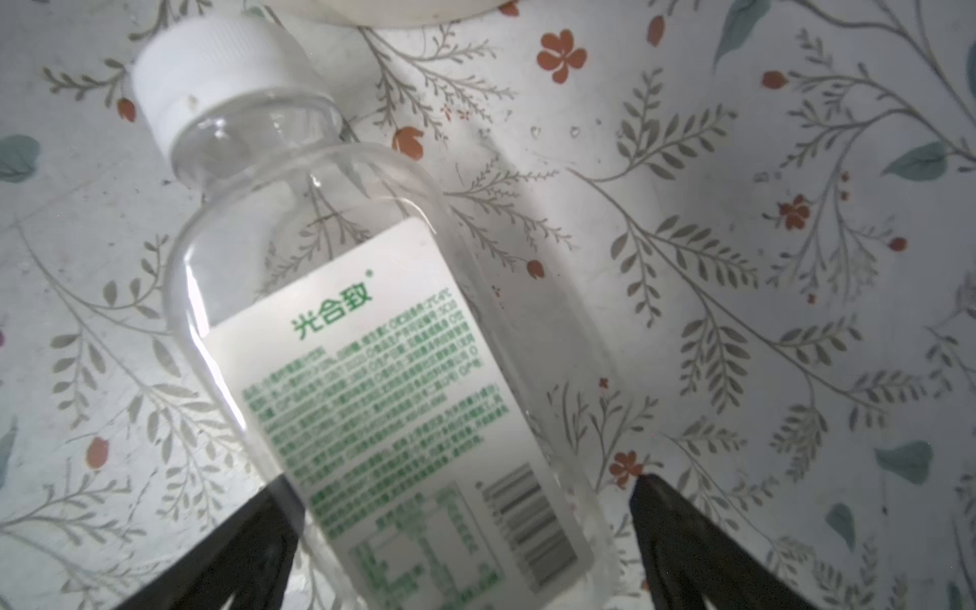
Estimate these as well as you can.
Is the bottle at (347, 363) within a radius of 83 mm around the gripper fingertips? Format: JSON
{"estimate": true}
